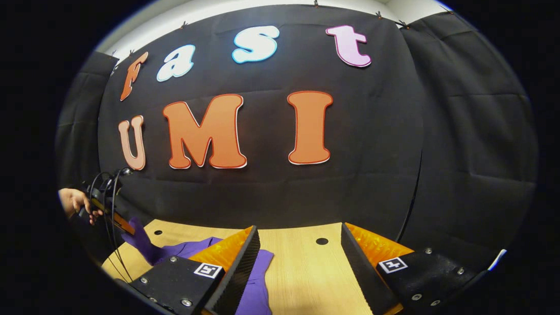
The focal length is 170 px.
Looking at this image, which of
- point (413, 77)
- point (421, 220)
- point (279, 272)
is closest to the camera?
point (279, 272)

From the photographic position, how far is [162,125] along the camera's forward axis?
1.875 ft

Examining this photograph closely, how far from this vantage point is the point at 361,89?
0.55 meters

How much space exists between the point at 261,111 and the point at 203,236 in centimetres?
69.8

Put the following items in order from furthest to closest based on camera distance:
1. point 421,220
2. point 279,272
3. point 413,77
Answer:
point 421,220 > point 413,77 > point 279,272

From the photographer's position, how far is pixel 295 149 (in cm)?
61.7

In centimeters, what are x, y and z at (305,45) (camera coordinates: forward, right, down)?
(50.0, 8.7, -50.8)

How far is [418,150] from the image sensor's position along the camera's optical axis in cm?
59.3

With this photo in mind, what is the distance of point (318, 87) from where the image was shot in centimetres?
55.1

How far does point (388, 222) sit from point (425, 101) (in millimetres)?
763

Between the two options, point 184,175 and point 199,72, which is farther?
point 184,175

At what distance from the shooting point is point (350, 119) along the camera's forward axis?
1.936ft

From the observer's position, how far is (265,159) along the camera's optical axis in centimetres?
62.5

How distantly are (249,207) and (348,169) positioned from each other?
479 mm

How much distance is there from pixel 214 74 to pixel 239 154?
38.5 cm

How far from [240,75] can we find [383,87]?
1.968ft

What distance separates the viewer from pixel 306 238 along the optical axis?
64.3 cm

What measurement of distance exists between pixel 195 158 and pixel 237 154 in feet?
0.61

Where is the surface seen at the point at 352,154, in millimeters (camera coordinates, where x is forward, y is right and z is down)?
(634, 303, -17)

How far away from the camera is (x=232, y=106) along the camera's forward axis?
1.840 feet

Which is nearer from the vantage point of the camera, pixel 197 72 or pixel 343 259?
pixel 343 259

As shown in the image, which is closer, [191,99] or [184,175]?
[191,99]

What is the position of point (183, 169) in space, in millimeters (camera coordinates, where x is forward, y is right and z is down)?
(624, -422, 57)
